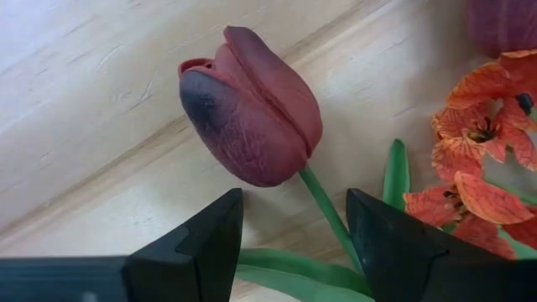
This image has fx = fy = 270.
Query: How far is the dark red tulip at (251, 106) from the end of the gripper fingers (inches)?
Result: 2.0
